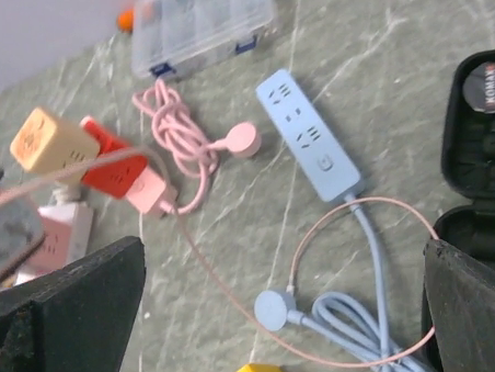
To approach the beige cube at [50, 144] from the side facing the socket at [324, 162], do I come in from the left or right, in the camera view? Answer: Right
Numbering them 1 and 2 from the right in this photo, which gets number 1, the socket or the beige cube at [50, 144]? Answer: The socket
